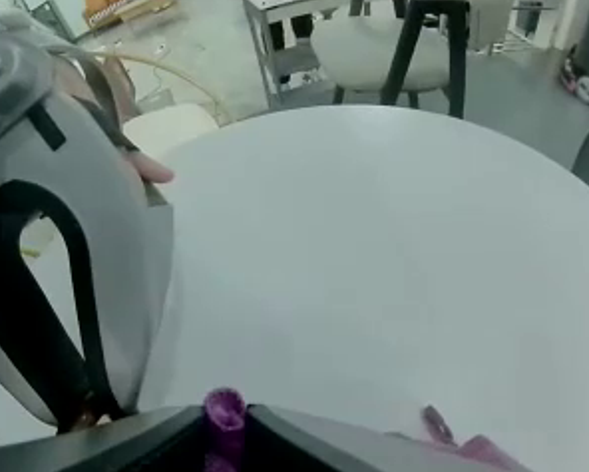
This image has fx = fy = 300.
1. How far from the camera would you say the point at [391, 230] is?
Its depth is about 185 millimetres.
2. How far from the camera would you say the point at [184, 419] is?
Its depth is about 85 millimetres.
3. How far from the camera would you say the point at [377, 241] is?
Its depth is about 181 millimetres.
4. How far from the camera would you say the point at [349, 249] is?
Its depth is about 181 millimetres.
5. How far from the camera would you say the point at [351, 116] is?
Its depth is about 247 millimetres.
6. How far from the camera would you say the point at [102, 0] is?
Its depth is about 3215 millimetres.
